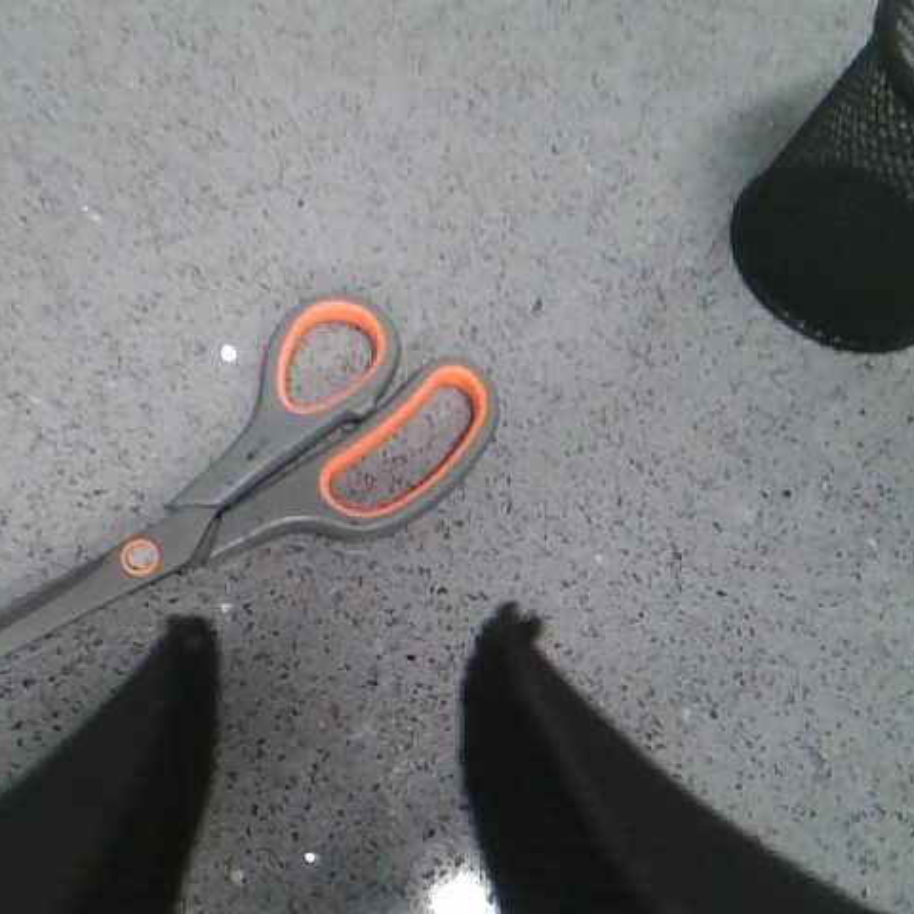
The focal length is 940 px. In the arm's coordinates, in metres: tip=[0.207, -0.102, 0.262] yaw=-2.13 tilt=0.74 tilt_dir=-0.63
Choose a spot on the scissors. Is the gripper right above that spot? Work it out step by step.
Scissors: at (267, 490)
Going straight down, the gripper lands at: (290, 746)
Offset right in the image ≈ -0.010 m
Offset up in the image ≈ 0.070 m
Image right, in the arm's axes = (cos(yaw), sin(yaw)) = (cos(-2.13), sin(-2.13)) = (-0.531, -0.848)
Image up, in the arm's axes = (-sin(yaw), cos(yaw)) = (0.848, -0.531)
Move = offset right × image right + offset up × image up = -0.010 × (-0.531, -0.848) + 0.070 × (0.848, -0.531) = (0.065, -0.029) m
New position = tip + move = (0.207, -0.102) + (0.065, -0.029) = (0.272, -0.131) m
Length of the move = √(0.065² + (-0.029)²) = 0.071 m
Lined up (within 0.02 m)? 0.071 ≥ 0.02, so no
